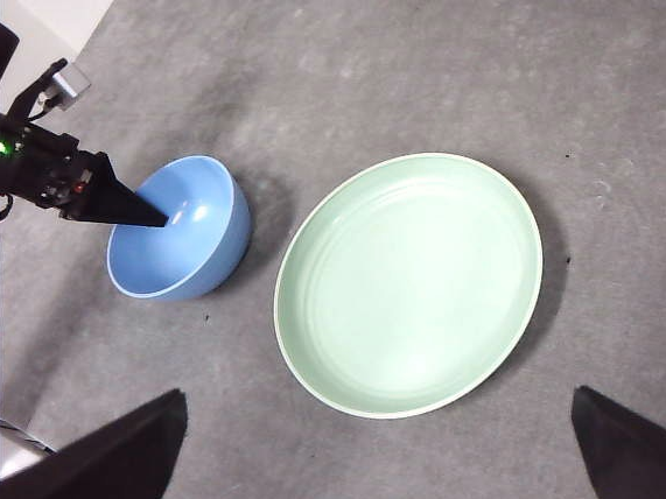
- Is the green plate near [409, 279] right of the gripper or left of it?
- Right
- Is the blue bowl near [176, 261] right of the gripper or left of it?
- Left
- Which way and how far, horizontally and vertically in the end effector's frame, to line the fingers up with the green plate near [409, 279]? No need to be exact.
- Right by 2cm; down by 7cm
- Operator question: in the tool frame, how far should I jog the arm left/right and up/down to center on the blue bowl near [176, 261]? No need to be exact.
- Left by 19cm; down by 9cm
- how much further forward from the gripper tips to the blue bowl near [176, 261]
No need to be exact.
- 37cm
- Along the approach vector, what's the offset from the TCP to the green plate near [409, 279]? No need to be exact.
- 25cm
